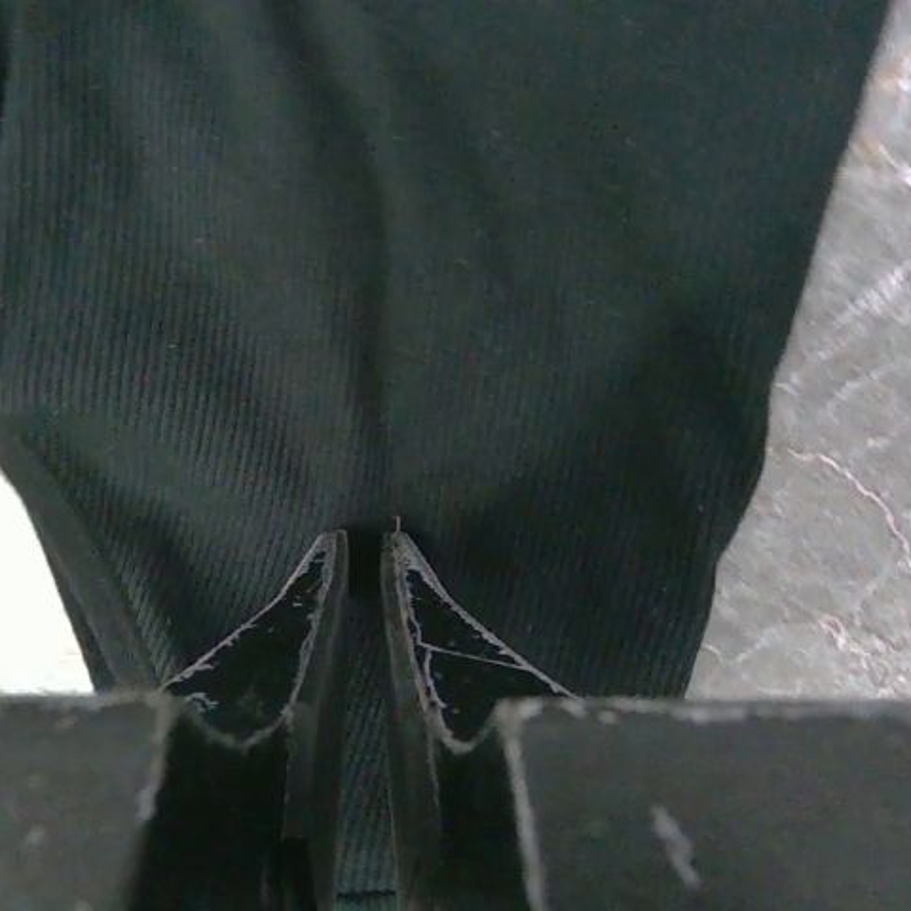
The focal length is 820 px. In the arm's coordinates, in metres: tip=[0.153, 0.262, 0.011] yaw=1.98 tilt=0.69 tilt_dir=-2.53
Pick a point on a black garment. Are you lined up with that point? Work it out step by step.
Black garment: pixel (340, 260)
Where the gripper would land if lowered straight down: (365, 550)
Offset right in the picture ≈ -0.004 m
Offset up in the picture ≈ 0.052 m
Picture right, in the arm's axes = (cos(yaw), sin(yaw)) = (cos(1.98), sin(1.98)) = (-0.398, 0.917)
Picture up, in the arm's axes = (-sin(yaw), cos(yaw)) = (-0.917, -0.398)
Move = offset right × picture right + offset up × picture up = -0.004 × (-0.398, 0.917) + 0.052 × (-0.917, -0.398) = (-0.046, -0.024) m
New position = tip + move = (0.153, 0.262) + (-0.046, -0.024) = (0.107, 0.238) m
Length of the move = √((-0.046)² + (-0.024)²) = 0.052 m
Lined up (within 0.02 m)? 0.052 ≥ 0.02, so no
